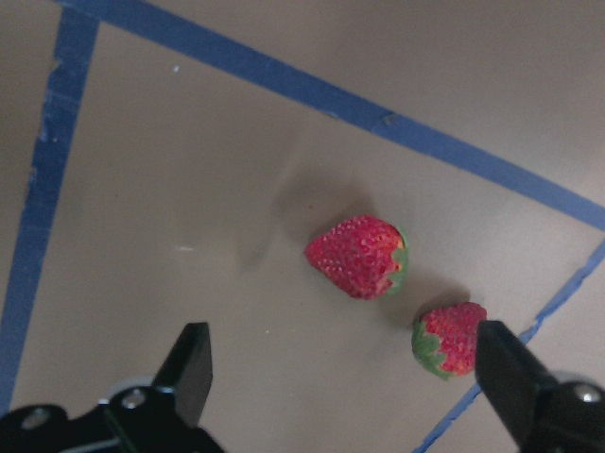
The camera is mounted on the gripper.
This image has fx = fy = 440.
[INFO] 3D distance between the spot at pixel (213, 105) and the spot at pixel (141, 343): 0.110 m
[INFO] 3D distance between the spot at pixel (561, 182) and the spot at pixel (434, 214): 0.058 m
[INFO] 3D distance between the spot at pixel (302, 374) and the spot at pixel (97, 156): 0.140 m
